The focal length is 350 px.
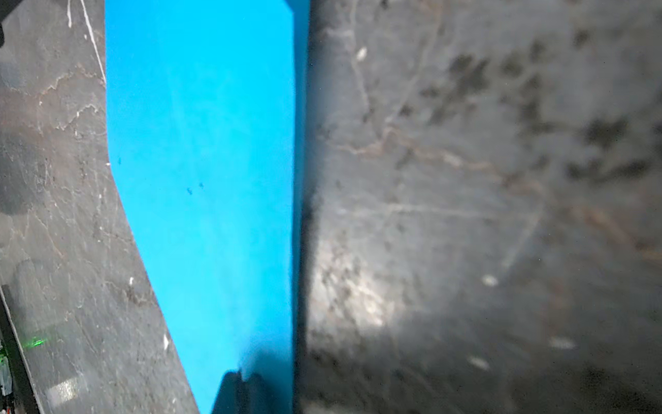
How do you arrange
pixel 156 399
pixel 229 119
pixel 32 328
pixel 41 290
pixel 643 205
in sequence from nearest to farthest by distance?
pixel 643 205 < pixel 229 119 < pixel 156 399 < pixel 41 290 < pixel 32 328

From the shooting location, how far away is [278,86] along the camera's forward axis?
0.073m

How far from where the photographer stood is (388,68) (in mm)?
65

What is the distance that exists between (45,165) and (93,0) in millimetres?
115

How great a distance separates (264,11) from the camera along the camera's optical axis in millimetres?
72

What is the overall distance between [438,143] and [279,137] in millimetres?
31

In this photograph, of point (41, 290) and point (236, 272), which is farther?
point (41, 290)

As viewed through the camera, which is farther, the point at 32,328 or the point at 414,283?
the point at 32,328

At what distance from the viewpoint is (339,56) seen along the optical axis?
6.9 centimetres

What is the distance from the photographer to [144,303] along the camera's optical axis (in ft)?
0.419

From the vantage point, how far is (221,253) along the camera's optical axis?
0.092 metres

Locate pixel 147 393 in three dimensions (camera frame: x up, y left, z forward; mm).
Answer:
(-75, 78, 136)

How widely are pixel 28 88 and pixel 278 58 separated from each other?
0.711 ft

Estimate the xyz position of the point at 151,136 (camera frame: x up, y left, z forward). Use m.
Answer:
(0.022, 0.060, 0.104)

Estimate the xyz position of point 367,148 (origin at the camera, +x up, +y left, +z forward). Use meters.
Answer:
(0.010, -0.006, 0.069)

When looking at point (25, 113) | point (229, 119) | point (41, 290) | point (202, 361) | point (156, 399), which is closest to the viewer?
point (229, 119)

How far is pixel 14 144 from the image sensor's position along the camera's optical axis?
220 mm

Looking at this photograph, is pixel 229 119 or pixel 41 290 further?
pixel 41 290

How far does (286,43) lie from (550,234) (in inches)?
2.12

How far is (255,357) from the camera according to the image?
0.296 ft

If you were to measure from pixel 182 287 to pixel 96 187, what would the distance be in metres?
0.076

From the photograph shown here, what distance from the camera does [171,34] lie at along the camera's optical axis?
9.1 cm

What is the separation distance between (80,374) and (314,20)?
23.3 centimetres
